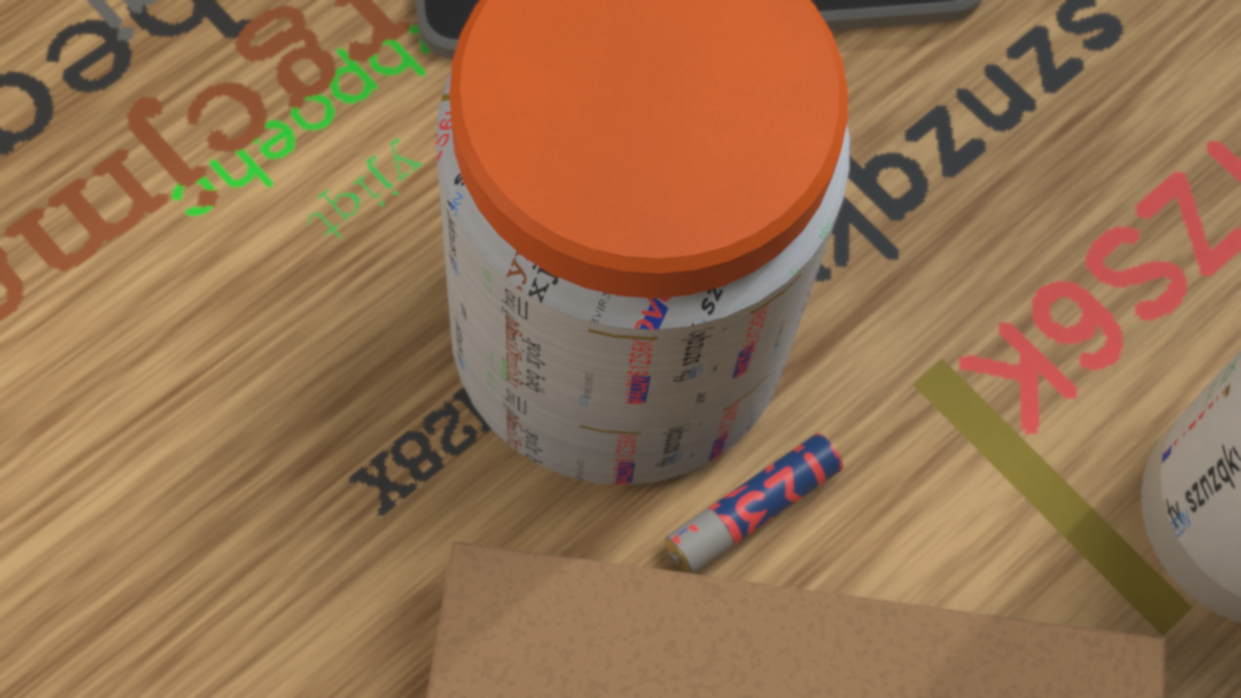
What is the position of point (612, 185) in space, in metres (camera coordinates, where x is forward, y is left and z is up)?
(0.342, 0.001, 0.029)

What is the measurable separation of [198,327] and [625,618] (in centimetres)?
12.9

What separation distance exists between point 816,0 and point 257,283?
0.157 metres

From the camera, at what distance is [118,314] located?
1.490ft

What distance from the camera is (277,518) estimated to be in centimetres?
43.7

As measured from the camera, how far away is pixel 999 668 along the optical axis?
40.1 cm

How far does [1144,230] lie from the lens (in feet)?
1.562

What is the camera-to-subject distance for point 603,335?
14.10 inches

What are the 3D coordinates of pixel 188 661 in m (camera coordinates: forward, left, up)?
(0.424, 0.095, -0.069)

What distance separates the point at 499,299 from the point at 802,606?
0.312 feet

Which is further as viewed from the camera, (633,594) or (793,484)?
(793,484)

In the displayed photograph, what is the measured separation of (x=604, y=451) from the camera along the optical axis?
16.43 inches

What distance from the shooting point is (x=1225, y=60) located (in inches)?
19.53

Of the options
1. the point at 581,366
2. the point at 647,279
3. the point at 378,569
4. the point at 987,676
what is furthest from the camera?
the point at 378,569

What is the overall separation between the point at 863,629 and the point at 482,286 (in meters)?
0.110

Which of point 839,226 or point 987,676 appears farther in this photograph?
point 839,226

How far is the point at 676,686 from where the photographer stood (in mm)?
396
